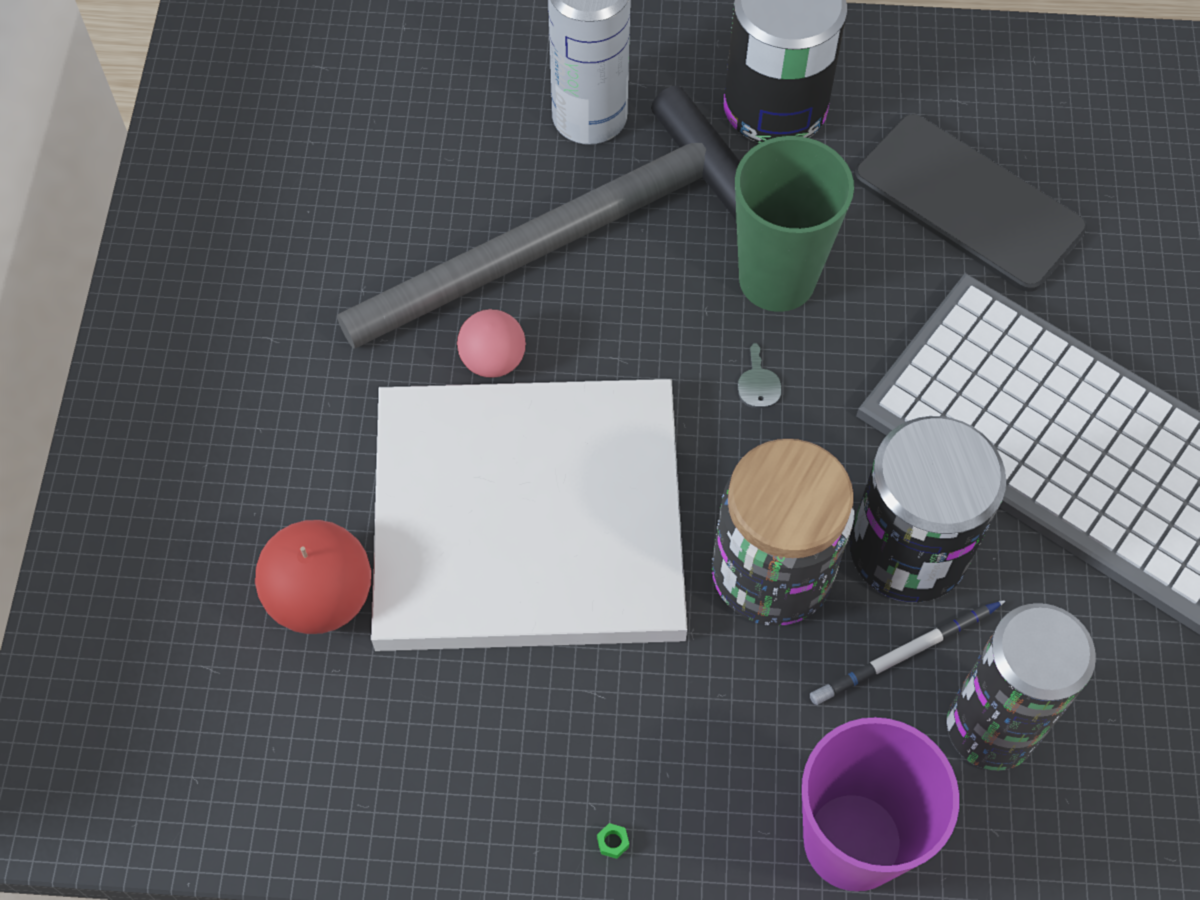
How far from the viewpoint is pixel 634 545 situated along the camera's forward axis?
39.52 inches

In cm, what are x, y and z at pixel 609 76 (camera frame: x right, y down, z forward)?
(0.6, -24.9, 110.3)

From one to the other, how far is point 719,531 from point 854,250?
27.1 centimetres

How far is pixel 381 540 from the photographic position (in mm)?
1005

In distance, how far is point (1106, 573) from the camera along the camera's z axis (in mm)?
1014

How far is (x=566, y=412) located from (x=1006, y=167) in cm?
37.0

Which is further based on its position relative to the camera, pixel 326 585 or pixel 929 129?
pixel 929 129

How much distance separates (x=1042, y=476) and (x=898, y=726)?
239mm

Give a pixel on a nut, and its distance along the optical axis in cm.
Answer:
(618,832), 93.7 cm

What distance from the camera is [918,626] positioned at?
3.287 feet

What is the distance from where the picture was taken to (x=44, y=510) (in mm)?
1036

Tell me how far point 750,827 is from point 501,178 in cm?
48.1

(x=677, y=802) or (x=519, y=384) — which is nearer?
(x=677, y=802)

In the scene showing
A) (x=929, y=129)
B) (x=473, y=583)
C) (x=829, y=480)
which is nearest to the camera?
(x=829, y=480)

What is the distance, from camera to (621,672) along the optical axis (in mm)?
988

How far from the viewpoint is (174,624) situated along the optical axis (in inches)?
39.41

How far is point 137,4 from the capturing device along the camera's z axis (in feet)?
6.877

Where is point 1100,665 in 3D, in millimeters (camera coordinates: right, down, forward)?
(300, 129, 991)

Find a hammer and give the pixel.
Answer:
(561, 222)
